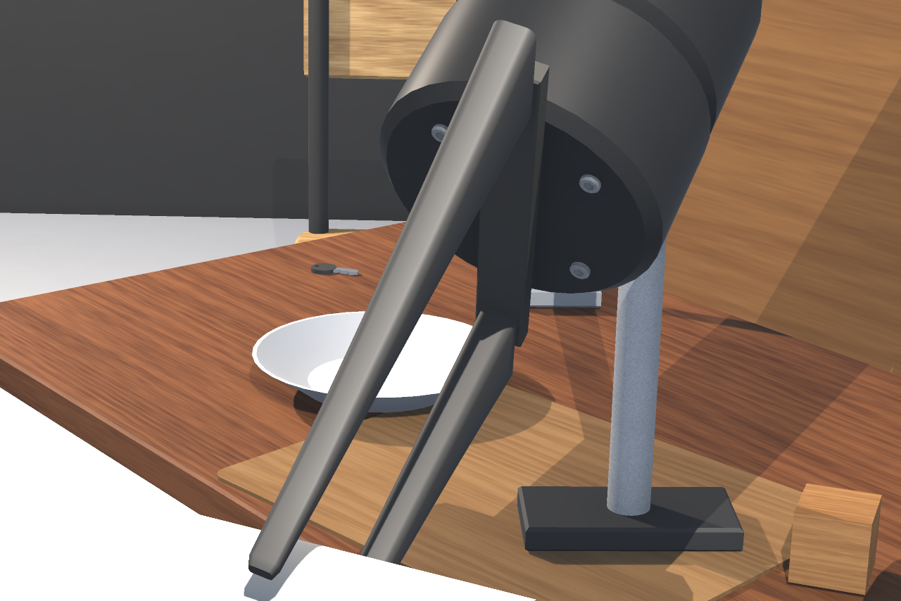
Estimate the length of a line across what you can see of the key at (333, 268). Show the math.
Real size ~ 3.8 cm
Edge pixels: (311, 268), (356, 269)
Size in the image = sqrt((356 - 311)**2 + (269 - 268)**2) = 45 px
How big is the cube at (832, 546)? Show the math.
Real size ~ 5.8 cm
Edge pixels: (826, 588), (842, 488)
Size in the image = sqrt((842 - 826)**2 + (588 - 488)**2) = 101 px
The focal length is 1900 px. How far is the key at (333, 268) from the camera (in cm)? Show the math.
Depth = focal length * real size / size in the image = 1900 * 3.8 / 45 = 160.4 cm
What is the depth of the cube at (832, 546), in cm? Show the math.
Depth = focal length * real size / size in the image = 1900 * 5.8 / 101 = 109.1 cm
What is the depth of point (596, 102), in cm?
42.6
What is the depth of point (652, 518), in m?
1.10
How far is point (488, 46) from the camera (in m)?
0.39
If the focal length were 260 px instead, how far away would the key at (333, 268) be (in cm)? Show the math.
Depth = focal length * real size / size in the image = 260 * 3.8 / 45 = 22.0 cm
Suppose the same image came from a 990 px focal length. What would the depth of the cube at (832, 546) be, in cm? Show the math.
Depth = focal length * real size / size in the image = 990 * 5.8 / 101 = 56.9 cm
